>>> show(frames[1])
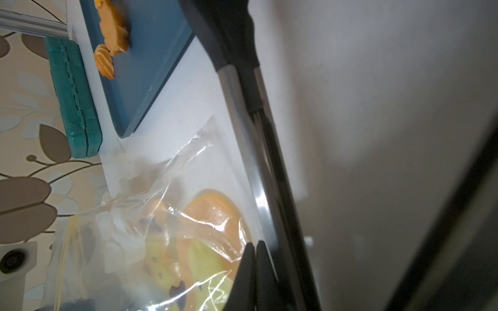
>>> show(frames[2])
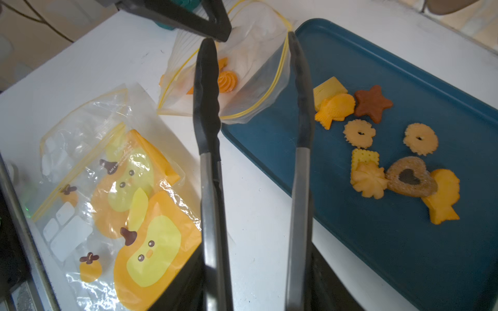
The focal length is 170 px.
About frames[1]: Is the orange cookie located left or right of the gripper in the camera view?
left

